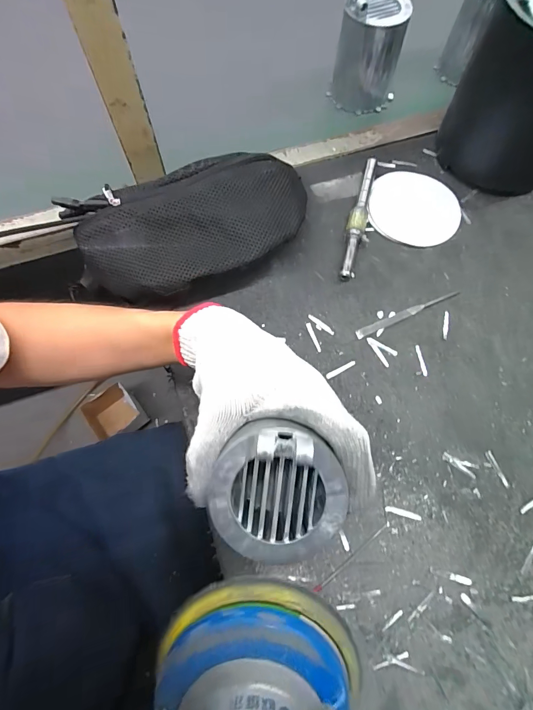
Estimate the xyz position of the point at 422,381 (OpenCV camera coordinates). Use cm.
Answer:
(17.2, 3.0, 39.5)

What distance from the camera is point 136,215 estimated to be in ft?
1.265

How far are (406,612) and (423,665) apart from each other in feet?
0.128

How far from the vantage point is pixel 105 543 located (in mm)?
396

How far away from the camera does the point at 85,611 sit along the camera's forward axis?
0.354 metres

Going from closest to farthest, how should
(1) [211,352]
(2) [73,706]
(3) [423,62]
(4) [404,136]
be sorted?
1. (1) [211,352]
2. (2) [73,706]
3. (4) [404,136]
4. (3) [423,62]

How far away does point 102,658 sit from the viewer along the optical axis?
333 millimetres

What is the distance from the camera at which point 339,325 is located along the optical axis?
16.40 inches

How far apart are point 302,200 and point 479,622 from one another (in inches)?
18.19

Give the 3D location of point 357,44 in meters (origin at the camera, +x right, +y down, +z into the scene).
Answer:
(0.123, -0.421, 0.487)

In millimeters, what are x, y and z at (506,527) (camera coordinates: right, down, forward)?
(231, 166, 346)

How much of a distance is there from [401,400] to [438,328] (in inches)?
4.02

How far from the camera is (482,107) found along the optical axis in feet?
1.384

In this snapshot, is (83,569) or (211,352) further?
(83,569)

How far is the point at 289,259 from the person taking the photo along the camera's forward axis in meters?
0.447

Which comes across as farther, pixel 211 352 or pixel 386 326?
pixel 386 326

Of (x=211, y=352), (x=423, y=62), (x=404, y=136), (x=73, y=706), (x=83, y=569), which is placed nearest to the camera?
(x=211, y=352)

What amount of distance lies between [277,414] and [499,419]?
0.277 metres

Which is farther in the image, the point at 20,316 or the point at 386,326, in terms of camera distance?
the point at 386,326

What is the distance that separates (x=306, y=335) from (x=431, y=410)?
156 mm

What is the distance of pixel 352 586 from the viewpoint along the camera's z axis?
1.068 feet

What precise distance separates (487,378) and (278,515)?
11.86 inches

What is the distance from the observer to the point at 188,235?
39.6 centimetres
